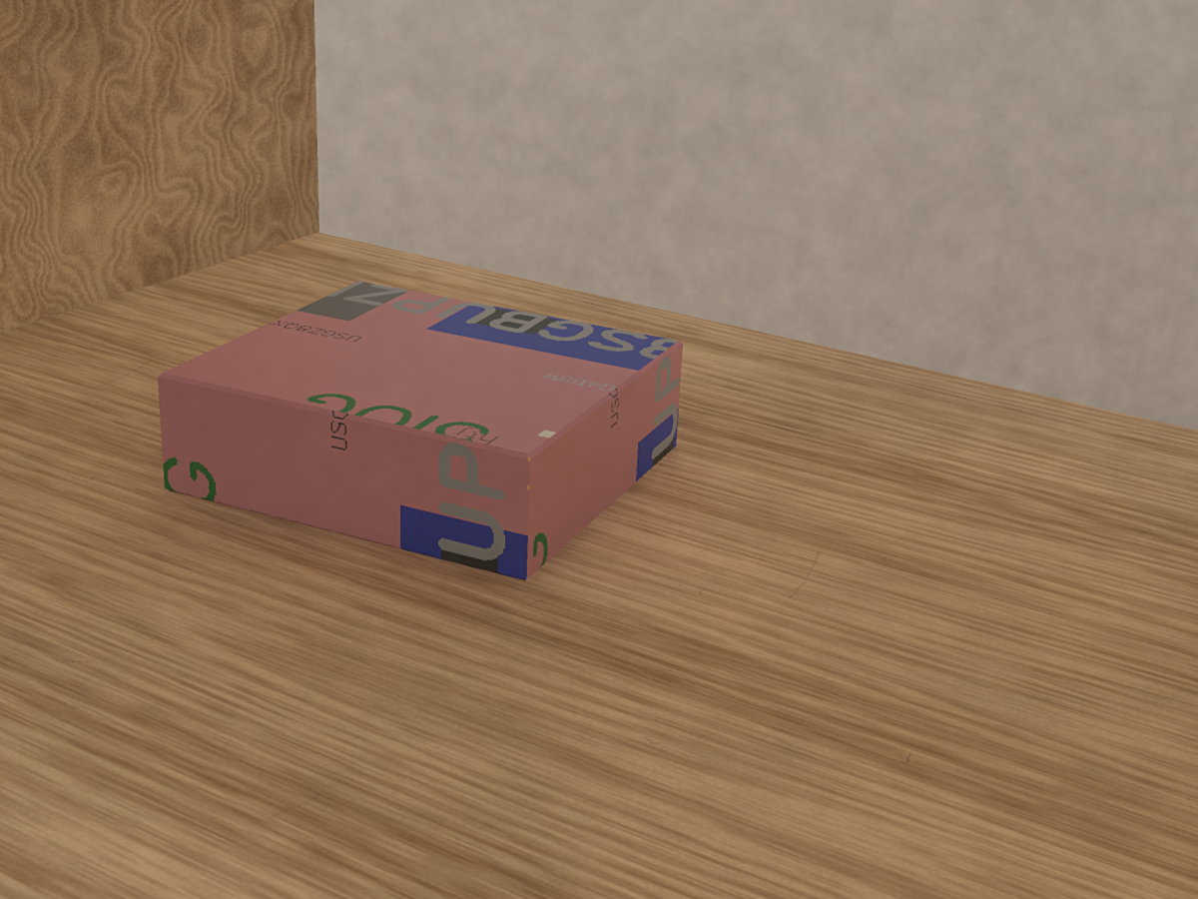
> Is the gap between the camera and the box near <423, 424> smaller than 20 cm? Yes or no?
No.
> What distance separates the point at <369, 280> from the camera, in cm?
About 50.3 cm.
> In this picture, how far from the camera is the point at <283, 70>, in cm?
About 51.6 cm.
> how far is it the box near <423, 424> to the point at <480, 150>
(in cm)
About 277.7 cm.
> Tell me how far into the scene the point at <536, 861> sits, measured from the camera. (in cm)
About 24.4 cm.
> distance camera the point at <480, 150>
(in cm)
About 304.4 cm.
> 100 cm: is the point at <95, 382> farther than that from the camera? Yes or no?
No.
